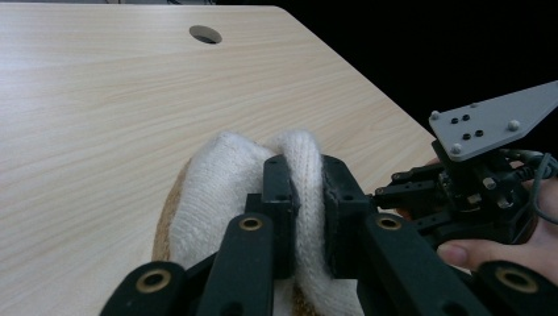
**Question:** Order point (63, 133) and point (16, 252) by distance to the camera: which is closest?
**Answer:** That would be point (16, 252).

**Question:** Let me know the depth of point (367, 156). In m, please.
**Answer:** Approximately 0.394 m.

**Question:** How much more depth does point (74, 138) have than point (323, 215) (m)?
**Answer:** 0.158 m, approximately.

